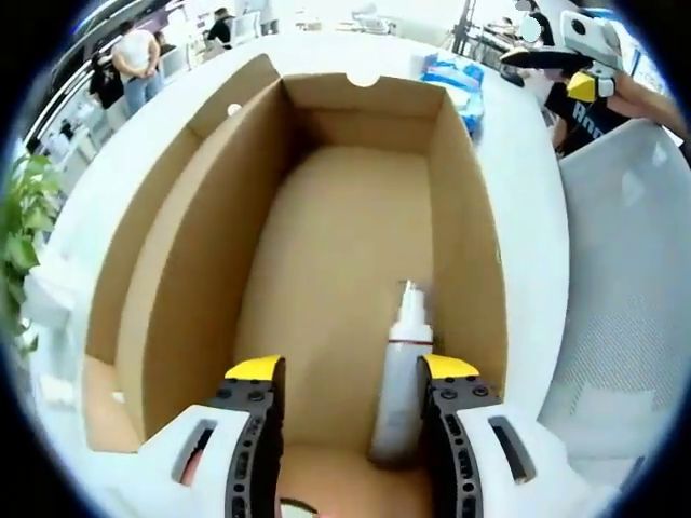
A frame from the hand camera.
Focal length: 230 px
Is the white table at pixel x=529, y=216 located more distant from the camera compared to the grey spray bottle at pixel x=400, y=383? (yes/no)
Yes.
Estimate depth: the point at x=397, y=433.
9.6 centimeters.
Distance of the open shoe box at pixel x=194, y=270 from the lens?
11.0 centimeters.
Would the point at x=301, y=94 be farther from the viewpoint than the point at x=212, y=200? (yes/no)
Yes.
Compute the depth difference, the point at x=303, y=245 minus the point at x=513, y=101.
-15.2 centimeters.
